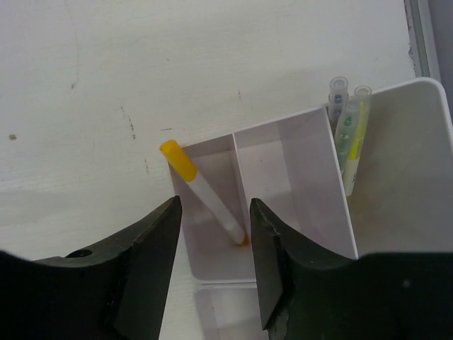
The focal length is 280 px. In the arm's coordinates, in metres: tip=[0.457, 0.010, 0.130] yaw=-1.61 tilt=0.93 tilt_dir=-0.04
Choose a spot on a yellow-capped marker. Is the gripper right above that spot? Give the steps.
Yellow-capped marker: at (206, 193)
Going straight down, the gripper lands at: (217, 199)
Error right in the image ≈ -0.008 m
Error up in the image ≈ 0.005 m
Image right, in the arm's axes = (cos(yaw), sin(yaw)) = (cos(-1.61), sin(-1.61)) = (-0.039, -0.999)
Image up, in the arm's axes = (-sin(yaw), cos(yaw)) = (0.999, -0.039)
Move = error right × image right + error up × image up = -0.008 × (-0.039, -0.999) + 0.005 × (0.999, -0.039) = (0.005, 0.008) m
New position = tip + move = (0.457, 0.010) + (0.005, 0.008) = (0.462, 0.018) m
Length of the move = √(0.005² + 0.008²) = 0.009 m
Lined up (within 0.02 m)? 0.009 < 0.02, so yes
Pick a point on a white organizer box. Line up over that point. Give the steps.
White organizer box: at (311, 120)
Going straight down, the gripper lands at: (217, 199)
Error right in the image ≈ 0.058 m
Error up in the image ≈ 0.050 m
Image right, in the arm's axes = (cos(yaw), sin(yaw)) = (cos(-1.61), sin(-1.61)) = (-0.039, -0.999)
Image up, in the arm's axes = (-sin(yaw), cos(yaw)) = (0.999, -0.039)
Move = error right × image right + error up × image up = 0.058 × (-0.039, -0.999) + 0.050 × (0.999, -0.039) = (0.048, -0.060) m
New position = tip + move = (0.457, 0.010) + (0.048, -0.060) = (0.505, -0.050) m
Length of the move = √(0.048² + (-0.060)²) = 0.077 m
Already lined up (within 0.02 m)? 0.077 ≥ 0.02, so no
